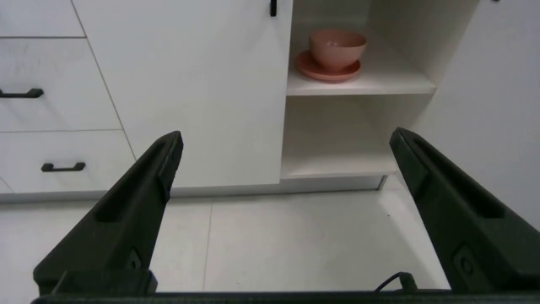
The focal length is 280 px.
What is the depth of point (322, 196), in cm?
89.7
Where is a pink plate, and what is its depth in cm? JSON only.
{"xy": [310, 67], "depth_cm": 68.4}
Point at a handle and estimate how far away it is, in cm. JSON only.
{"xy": [35, 93], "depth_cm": 56.6}
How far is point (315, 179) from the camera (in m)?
0.885
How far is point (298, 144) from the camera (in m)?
0.906
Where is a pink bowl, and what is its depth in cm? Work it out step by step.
Position in the image: (334, 55)
Edges: (310, 49), (364, 49)
Apparent size = 364 − 310 = 54 px
Physical size ≈ 12.6 cm
Distance from the camera = focal length × physical size / apparent size = 280 × 12.6 / 54 = 65.3 cm
